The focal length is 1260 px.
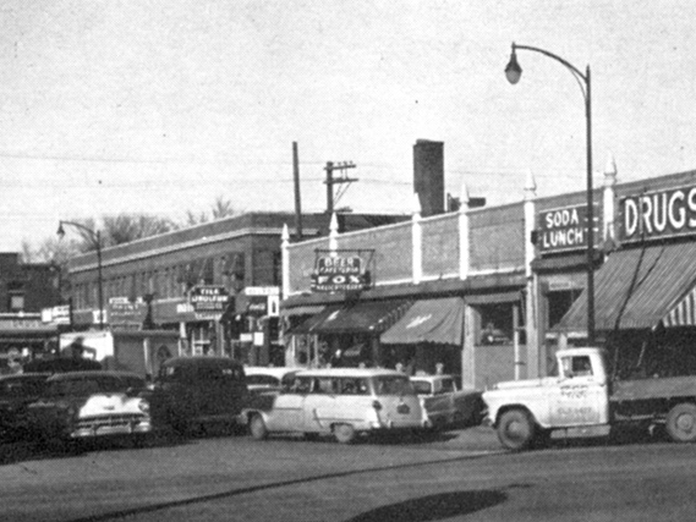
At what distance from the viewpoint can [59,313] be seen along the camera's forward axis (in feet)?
257

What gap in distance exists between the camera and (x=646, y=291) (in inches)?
1192

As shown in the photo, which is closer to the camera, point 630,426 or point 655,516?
point 655,516

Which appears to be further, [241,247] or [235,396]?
[241,247]

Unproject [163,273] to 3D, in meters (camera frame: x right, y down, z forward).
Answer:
(-10.14, 0.67, 69.77)

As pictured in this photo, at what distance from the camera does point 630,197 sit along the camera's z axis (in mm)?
32268

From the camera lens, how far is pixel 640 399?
23.1 m

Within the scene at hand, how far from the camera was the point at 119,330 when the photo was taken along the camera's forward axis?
42.7m

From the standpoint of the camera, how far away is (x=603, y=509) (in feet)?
43.7

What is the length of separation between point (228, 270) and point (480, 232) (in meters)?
24.6

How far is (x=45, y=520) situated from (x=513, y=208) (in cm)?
2418

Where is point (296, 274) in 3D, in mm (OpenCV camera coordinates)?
(-2077, 545, 51209)

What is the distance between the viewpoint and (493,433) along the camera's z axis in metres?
28.3

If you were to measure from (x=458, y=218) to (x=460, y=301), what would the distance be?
263 centimetres

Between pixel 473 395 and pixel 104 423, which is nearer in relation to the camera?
pixel 104 423

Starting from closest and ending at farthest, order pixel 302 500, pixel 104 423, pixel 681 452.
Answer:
pixel 302 500 < pixel 681 452 < pixel 104 423

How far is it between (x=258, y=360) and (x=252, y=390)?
2528cm

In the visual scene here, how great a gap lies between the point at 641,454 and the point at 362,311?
23.9 m

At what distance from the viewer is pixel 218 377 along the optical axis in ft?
96.8

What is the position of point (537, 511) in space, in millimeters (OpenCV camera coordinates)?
(2010, 2659, 13345)

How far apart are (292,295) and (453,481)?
34231mm

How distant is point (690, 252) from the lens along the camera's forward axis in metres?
30.1

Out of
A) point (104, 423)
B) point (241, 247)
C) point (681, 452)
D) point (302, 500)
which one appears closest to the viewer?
point (302, 500)
